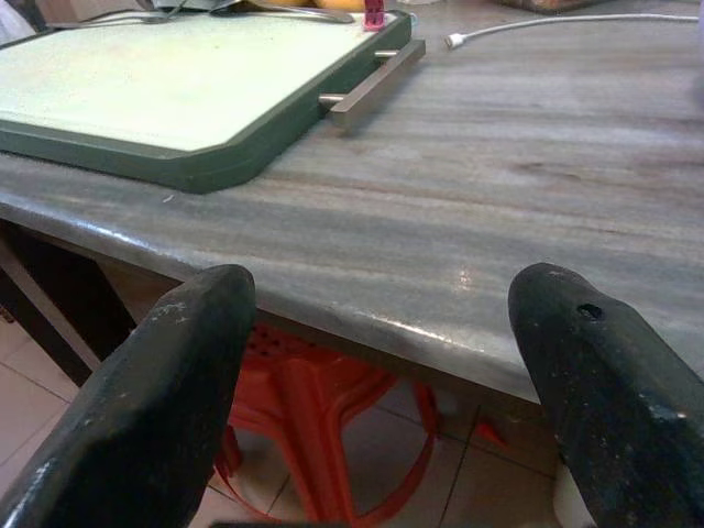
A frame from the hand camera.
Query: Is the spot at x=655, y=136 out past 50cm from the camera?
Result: no
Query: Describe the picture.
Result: Two black gripper fingers point toward a grey streaked tabletop holding a green-edged tray with a metal handle and a white cable, with a red plastic stool underneath.
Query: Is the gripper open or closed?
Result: The gripper is open.
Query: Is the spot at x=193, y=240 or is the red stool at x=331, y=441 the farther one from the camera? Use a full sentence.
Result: Of the spot at x=193, y=240 and the red stool at x=331, y=441, the more remote from the camera is the red stool at x=331, y=441.
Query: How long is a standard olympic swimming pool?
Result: An Olympic swimming pool is 50 metres long.
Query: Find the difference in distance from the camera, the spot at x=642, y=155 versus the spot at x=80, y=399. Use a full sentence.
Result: How much farther the spot at x=642, y=155 is than the spot at x=80, y=399 from the camera: 15.5cm.
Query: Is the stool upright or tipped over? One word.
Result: Upright
